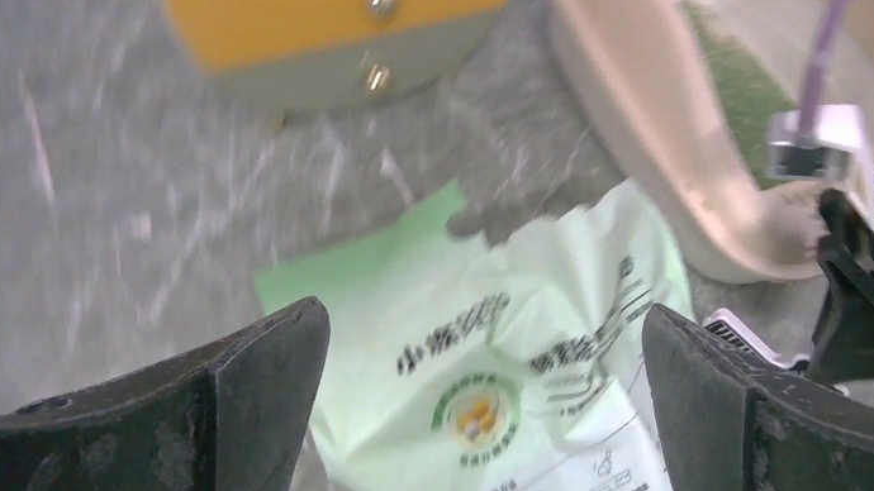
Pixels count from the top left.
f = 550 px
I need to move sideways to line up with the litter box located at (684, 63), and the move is 12.5 cm to the right.
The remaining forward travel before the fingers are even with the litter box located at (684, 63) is 25.1 cm.
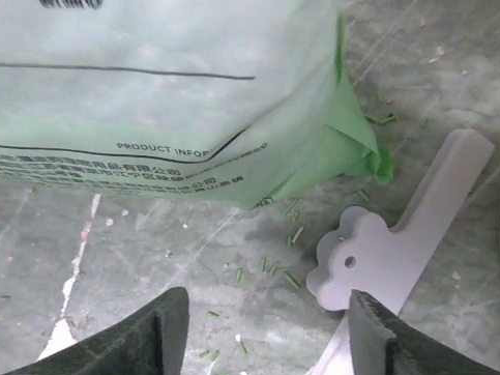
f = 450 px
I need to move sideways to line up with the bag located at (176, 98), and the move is 1.5 cm to the left.
